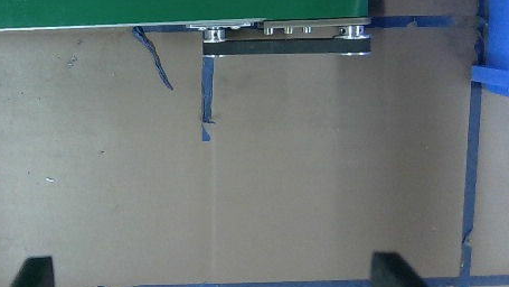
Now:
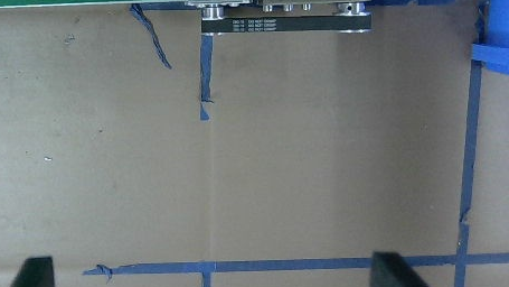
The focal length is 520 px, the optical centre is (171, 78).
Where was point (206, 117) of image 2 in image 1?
[208, 137]
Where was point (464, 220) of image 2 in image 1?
[466, 241]
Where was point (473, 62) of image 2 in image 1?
[473, 83]
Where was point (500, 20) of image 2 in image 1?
[499, 42]
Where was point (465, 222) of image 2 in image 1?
[468, 244]
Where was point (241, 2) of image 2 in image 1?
[242, 25]
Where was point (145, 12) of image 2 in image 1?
[147, 34]
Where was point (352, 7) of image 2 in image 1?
[352, 30]
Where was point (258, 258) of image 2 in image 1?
[260, 280]
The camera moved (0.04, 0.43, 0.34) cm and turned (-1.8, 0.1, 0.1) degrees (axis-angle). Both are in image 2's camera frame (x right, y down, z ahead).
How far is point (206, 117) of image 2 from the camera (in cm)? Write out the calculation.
In image 1: (208, 137)
Lens distortion: small
With the camera's turn undone = (208, 137) rotated by (1.8, -0.1, -0.1) degrees = (207, 120)
Disparity in y = 120 - 117 = 3 px, too small to triangulate
Depth by eye: about 45.9 cm
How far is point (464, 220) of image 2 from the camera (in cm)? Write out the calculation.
In image 1: (466, 241)
Lens distortion: small
With the camera's turn undone = (466, 241) rotated by (1.8, -0.1, -0.1) degrees = (462, 223)
Disparity in y = 223 - 220 = 3 px, too small to triangulate
Depth by eye: about 47.7 cm
